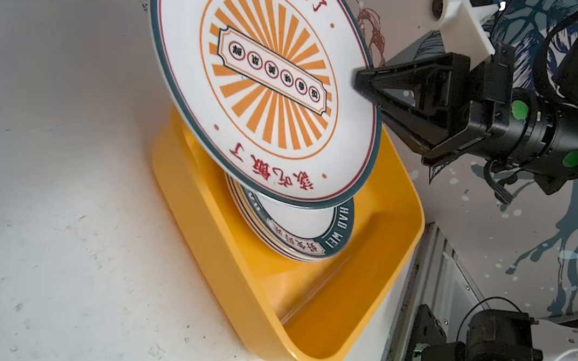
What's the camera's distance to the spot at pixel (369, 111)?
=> 28.3 centimetres
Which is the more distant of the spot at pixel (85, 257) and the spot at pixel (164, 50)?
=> The spot at pixel (85, 257)
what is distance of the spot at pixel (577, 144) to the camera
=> 27.9 centimetres
